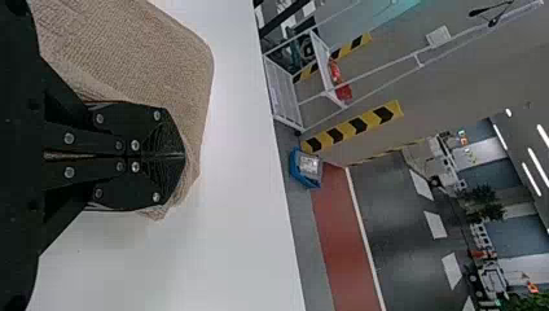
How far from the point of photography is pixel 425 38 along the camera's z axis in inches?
73.07

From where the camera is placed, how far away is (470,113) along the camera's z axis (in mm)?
2090

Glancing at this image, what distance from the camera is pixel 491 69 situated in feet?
5.24

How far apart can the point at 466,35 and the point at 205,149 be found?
2.00 meters

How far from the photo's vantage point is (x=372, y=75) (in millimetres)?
2028

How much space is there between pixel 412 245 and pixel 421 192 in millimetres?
2573

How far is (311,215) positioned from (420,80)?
3.964 feet

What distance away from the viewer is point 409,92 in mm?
1840

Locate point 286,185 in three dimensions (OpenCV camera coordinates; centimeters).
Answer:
(5.8, 22.7, 201.7)

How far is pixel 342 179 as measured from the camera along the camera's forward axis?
2.90 metres

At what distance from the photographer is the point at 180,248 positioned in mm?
236

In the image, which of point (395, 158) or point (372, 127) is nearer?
point (372, 127)

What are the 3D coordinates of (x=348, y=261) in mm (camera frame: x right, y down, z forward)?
(605, 919, 2412)

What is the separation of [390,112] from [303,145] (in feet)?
2.31

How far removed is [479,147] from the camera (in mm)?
10511

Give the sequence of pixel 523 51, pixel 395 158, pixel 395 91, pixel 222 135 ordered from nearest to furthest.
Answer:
1. pixel 222 135
2. pixel 523 51
3. pixel 395 91
4. pixel 395 158

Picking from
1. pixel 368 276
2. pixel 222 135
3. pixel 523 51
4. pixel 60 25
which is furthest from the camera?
pixel 368 276

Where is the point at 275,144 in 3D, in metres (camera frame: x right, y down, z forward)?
(-0.005, -0.014, 0.414)

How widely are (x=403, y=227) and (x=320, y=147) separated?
267.0cm

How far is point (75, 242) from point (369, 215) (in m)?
3.31

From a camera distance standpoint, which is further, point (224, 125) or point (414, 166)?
point (414, 166)

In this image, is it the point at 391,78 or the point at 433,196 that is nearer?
the point at 391,78

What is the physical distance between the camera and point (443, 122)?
7.086 feet
